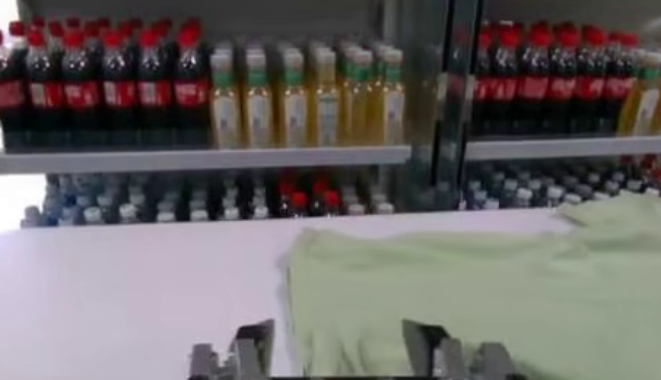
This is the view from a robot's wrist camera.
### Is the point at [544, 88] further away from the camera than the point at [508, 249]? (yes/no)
Yes.

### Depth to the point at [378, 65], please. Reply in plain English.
Its depth is about 105.9 cm.

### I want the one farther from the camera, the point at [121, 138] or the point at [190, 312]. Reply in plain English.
It's the point at [121, 138].

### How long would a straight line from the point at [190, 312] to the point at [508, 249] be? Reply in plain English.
My estimate is 30.4 cm.

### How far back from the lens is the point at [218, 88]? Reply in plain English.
99.2 cm, roughly.

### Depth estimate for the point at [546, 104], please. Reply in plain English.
It's roughly 113.1 cm from the lens.

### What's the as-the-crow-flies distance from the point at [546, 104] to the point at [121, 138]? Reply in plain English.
I'd say 94.3 cm.

